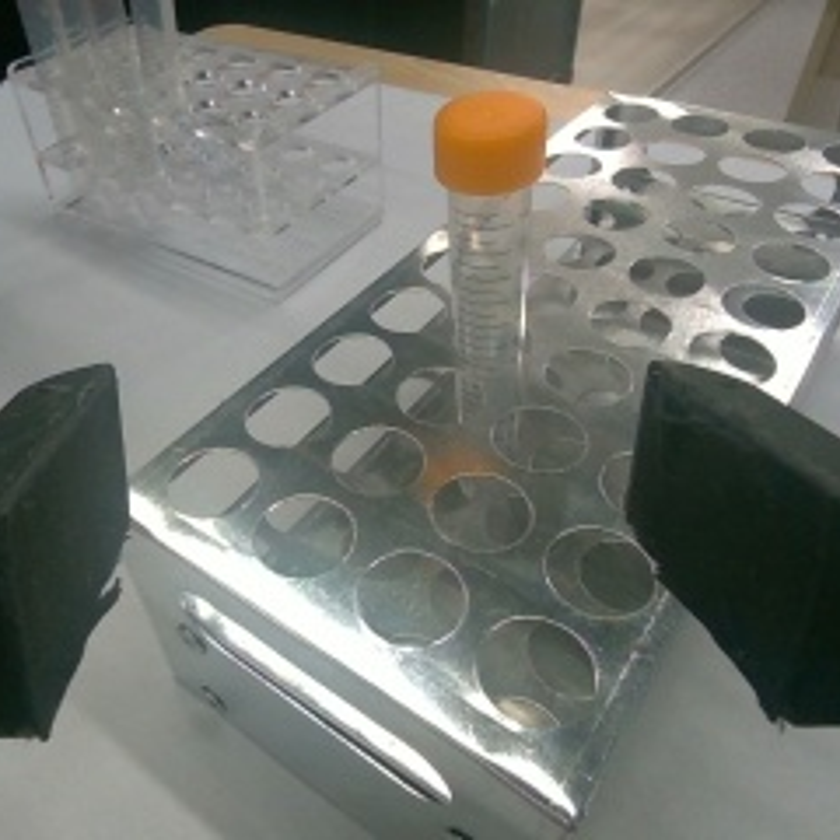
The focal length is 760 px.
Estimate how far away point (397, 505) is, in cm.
14.7
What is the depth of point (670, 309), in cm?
18.4
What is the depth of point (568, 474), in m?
0.150
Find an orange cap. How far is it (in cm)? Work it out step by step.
Pixel: (488, 124)
Opposite edges: (435, 143), (544, 143)
Size in the image = 544 − 435 = 109 px
Physical size ≈ 1.9 cm
Depth = focal length × physical size / size in the image = 760 × 1.9 / 109 = 13.2 cm
